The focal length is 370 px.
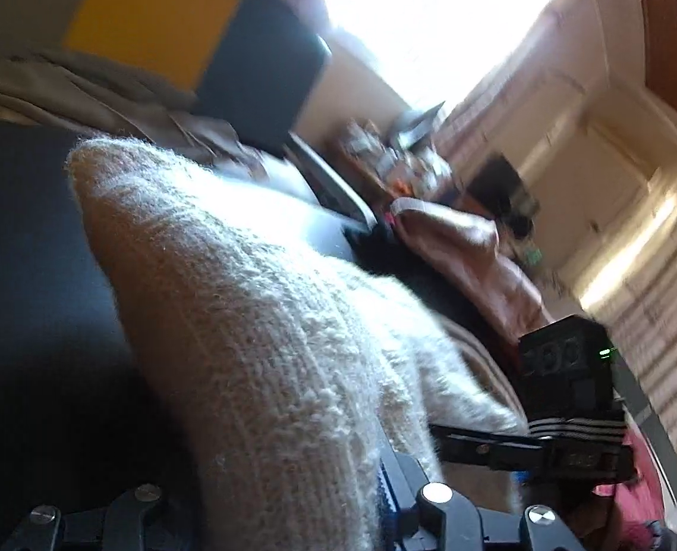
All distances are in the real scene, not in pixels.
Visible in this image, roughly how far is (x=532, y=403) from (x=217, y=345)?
24.6 cm

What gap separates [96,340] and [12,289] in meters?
0.066

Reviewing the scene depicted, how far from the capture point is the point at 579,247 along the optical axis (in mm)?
2608

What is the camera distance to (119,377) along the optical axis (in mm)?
165

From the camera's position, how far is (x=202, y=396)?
7.1 cm

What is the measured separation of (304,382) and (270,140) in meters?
1.103

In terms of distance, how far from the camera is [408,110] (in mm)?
1699

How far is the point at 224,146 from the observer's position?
782 millimetres

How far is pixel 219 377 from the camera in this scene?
0.234 ft

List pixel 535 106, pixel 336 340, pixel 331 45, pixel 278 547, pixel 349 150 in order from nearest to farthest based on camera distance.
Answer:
1. pixel 278 547
2. pixel 336 340
3. pixel 331 45
4. pixel 349 150
5. pixel 535 106

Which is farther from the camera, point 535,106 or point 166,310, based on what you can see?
point 535,106

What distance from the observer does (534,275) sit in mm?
2776

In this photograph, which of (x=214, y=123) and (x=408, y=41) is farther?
(x=408, y=41)

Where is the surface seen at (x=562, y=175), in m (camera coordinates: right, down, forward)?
(1.928, -0.906, 2.629)

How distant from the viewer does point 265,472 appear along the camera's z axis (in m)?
0.064

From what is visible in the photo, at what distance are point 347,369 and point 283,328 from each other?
0.018 metres

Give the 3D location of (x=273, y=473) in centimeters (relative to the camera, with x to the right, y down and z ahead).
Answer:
(-1.2, 3.9, 6.4)

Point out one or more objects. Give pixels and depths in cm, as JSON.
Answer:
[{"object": "pinkish-brown garment", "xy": [466, 243], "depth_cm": 55.1}, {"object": "cream knitted sweater", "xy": [251, 326], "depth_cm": 7.5}]
